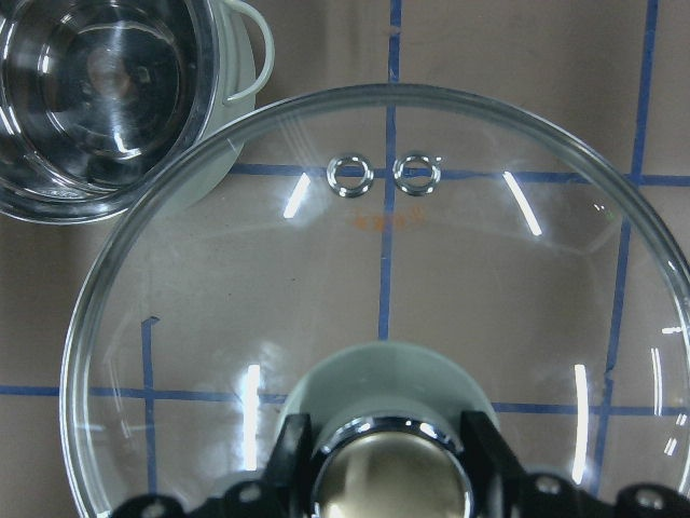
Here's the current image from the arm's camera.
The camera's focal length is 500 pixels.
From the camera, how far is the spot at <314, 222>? about 49.6 cm
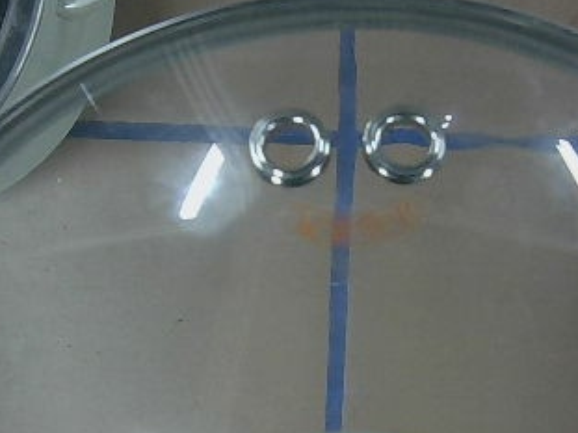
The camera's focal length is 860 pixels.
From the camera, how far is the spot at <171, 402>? about 50.5 cm
